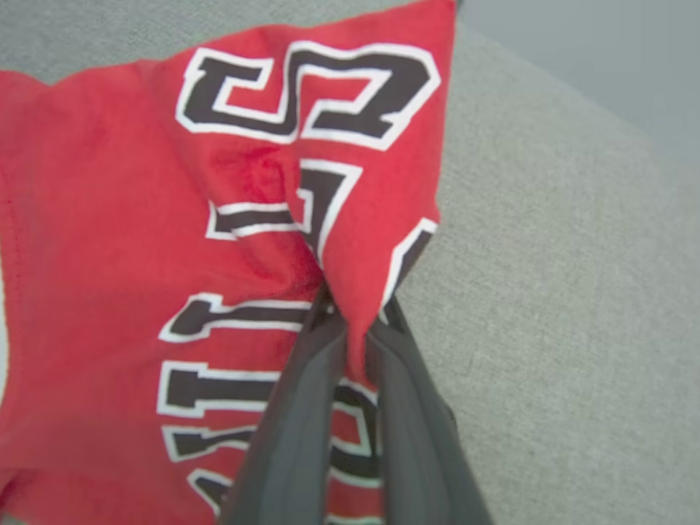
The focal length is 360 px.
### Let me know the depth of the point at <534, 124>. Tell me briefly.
About 23.5 cm from the camera.

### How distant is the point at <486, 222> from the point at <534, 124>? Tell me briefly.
They're about 9.4 cm apart.

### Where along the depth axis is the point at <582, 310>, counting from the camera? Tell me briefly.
Maybe 19.5 cm.

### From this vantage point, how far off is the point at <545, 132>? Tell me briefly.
Somewhere near 23.5 cm.

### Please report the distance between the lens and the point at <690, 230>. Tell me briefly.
It's roughly 24.4 cm from the lens.

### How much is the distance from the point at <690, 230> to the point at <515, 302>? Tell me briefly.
~17.5 cm

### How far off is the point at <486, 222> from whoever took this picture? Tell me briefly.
Looks like 19.6 cm.

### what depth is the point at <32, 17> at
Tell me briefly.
16.9 cm, roughly.

